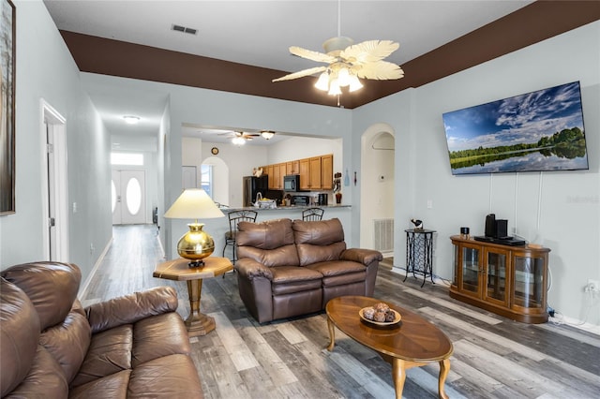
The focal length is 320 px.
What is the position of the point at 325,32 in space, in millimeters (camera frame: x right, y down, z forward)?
(335, -2173, 4117)

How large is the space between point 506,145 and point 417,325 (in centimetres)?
248

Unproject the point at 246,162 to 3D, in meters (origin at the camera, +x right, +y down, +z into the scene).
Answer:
(-1.77, -1.21, 10.40)

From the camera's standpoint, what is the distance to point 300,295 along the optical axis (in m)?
3.29

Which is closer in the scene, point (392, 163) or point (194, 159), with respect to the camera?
point (392, 163)

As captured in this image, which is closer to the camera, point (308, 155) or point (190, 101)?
point (190, 101)

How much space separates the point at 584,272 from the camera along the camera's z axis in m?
3.06

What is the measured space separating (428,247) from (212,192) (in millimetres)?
7557

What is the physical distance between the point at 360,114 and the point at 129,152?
31.0 feet

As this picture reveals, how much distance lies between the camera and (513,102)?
3406mm

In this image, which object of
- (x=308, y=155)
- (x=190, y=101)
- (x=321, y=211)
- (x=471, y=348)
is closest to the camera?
(x=471, y=348)

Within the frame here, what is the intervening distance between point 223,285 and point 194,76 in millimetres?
3177

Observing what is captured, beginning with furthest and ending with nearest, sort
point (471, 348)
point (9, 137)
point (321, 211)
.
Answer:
point (321, 211) → point (471, 348) → point (9, 137)

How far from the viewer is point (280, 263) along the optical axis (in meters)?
3.63

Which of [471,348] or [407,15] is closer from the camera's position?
[471,348]

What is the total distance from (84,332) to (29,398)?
0.74m

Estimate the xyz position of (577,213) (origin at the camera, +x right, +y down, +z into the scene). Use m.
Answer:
(2.71, 0.13, 3.10)

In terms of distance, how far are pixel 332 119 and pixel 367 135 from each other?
2.44 feet

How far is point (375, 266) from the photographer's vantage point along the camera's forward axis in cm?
368

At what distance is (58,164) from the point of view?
329 cm

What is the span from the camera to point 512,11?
3.64 metres

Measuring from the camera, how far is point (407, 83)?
5113 mm

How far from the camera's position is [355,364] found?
2.45 m
